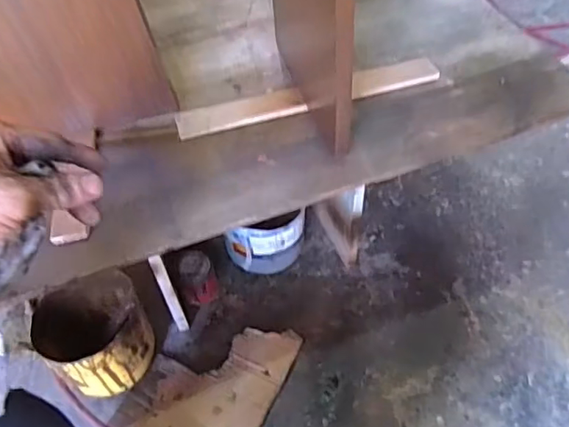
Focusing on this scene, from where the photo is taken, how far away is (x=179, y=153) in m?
0.686

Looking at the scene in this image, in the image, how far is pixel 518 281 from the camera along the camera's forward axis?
1.045 metres

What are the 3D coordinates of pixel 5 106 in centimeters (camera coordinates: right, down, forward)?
(-34.7, -13.3, 66.9)

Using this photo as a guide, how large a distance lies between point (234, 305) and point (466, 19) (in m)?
0.633

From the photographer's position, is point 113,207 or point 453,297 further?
point 453,297

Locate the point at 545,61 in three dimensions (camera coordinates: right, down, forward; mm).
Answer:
(375, -219, 789)

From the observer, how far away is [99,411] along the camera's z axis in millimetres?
894

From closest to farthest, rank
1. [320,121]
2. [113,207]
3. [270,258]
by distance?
[113,207], [320,121], [270,258]

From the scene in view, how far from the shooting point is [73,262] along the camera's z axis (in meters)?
0.601

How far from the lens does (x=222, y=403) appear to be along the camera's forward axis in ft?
2.917

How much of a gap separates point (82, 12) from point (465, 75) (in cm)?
51.1

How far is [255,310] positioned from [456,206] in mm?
488

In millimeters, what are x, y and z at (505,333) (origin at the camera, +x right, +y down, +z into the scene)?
(394, 213, 975)

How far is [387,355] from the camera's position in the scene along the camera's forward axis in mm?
958

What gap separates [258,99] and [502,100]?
1.068ft

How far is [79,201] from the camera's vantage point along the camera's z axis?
36.9 cm

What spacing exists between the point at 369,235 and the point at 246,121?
0.484 metres

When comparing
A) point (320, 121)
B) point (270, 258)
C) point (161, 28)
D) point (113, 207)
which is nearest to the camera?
point (113, 207)

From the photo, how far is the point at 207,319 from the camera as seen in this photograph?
1.003 metres

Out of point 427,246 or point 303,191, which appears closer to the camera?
point 303,191

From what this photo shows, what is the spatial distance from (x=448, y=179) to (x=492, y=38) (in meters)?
0.442

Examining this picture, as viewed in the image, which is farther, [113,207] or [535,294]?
[535,294]

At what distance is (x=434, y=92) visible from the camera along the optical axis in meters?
0.751
